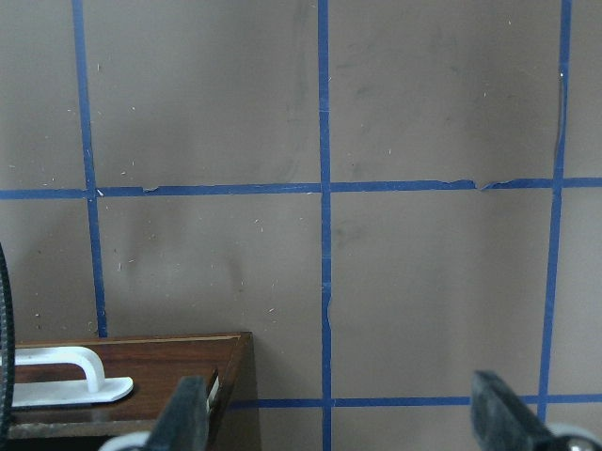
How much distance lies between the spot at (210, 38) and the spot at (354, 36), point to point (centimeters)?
14.1 centimetres.

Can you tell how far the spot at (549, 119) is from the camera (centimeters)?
43.6 centimetres.

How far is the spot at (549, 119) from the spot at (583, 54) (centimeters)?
6.9 centimetres.

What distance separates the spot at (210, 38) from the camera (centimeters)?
42.9 centimetres.

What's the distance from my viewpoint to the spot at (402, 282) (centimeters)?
46.2 centimetres.

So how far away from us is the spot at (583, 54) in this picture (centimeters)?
42.6 centimetres.

